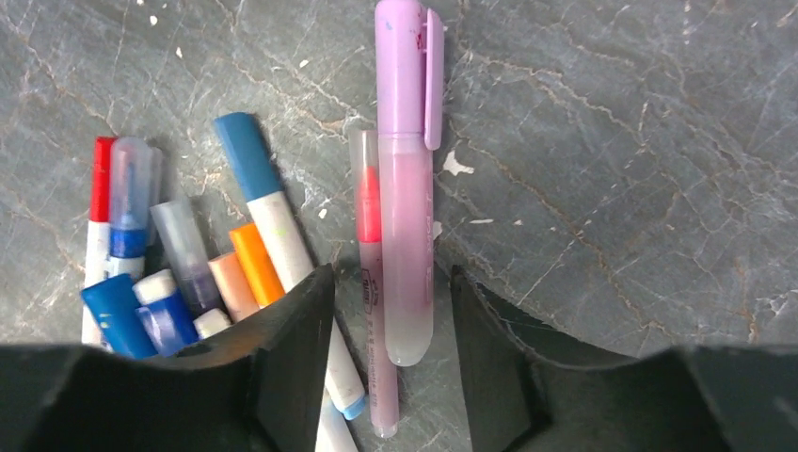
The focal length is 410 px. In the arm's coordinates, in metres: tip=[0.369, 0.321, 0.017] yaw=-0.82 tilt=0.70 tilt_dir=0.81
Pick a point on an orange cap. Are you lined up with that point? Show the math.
Orange cap: pixel (250, 250)
Spot straight below the gripper: (392, 273)
Gap right in the image ≈ -0.052 m
Gap up in the image ≈ 0.009 m
Image right, in the arm's axes = (cos(yaw), sin(yaw)) = (cos(-0.82), sin(-0.82)) = (0.682, -0.731)
Image up, in the arm's axes = (-sin(yaw), cos(yaw)) = (0.731, 0.682)
Move = gap right × image right + gap up × image up = -0.052 × (0.682, -0.731) + 0.009 × (0.731, 0.682) = (-0.029, 0.044) m
Goal = tip + move = (0.369, 0.321) + (-0.029, 0.044) = (0.340, 0.365) m
Length of the move = √((-0.029)² + 0.044²) = 0.053 m
Lined up (within 0.02 m)? 0.053 ≥ 0.02, so no
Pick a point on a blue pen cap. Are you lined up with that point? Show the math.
Blue pen cap: pixel (109, 297)
Spot straight below the gripper: (392, 273)
Gap right in the image ≈ -0.095 m
Gap up in the image ≈ -0.004 m
Image right, in the arm's axes = (cos(yaw), sin(yaw)) = (cos(-0.82), sin(-0.82)) = (0.682, -0.731)
Image up, in the arm's axes = (-sin(yaw), cos(yaw)) = (0.731, 0.682)
Move = gap right × image right + gap up × image up = -0.095 × (0.682, -0.731) + (-0.004) × (0.731, 0.682) = (-0.068, 0.067) m
Goal = tip + move = (0.369, 0.321) + (-0.068, 0.067) = (0.301, 0.388) m
Length of the move = √((-0.068)² + 0.067²) = 0.095 m
Lined up (within 0.02 m)? 0.095 ≥ 0.02, so no
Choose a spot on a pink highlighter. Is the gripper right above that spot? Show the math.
Pink highlighter: pixel (408, 27)
Spot straight below the gripper: (392, 273)
Gap right in the image ≈ 0.006 m
Gap up in the image ≈ 0.079 m
Image right, in the arm's axes = (cos(yaw), sin(yaw)) = (cos(-0.82), sin(-0.82)) = (0.682, -0.731)
Image up, in the arm's axes = (-sin(yaw), cos(yaw)) = (0.731, 0.682)
Move = gap right × image right + gap up × image up = 0.006 × (0.682, -0.731) + 0.079 × (0.731, 0.682) = (0.062, 0.049) m
Goal = tip + move = (0.369, 0.321) + (0.062, 0.049) = (0.431, 0.370) m
Length of the move = √(0.062² + 0.049²) = 0.079 m
Lined up (within 0.02 m)? 0.079 ≥ 0.02, so no
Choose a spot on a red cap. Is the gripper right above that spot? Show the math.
Red cap: pixel (101, 174)
Spot straight below the gripper: (392, 273)
Gap right in the image ≈ -0.102 m
Gap up in the image ≈ 0.037 m
Image right, in the arm's axes = (cos(yaw), sin(yaw)) = (cos(-0.82), sin(-0.82)) = (0.682, -0.731)
Image up, in the arm's axes = (-sin(yaw), cos(yaw)) = (0.731, 0.682)
Move = gap right × image right + gap up × image up = -0.102 × (0.682, -0.731) + 0.037 × (0.731, 0.682) = (-0.043, 0.100) m
Goal = tip + move = (0.369, 0.321) + (-0.043, 0.100) = (0.326, 0.421) m
Length of the move = √((-0.043)² + 0.100²) = 0.109 m
Lined up (within 0.02 m)? 0.109 ≥ 0.02, so no
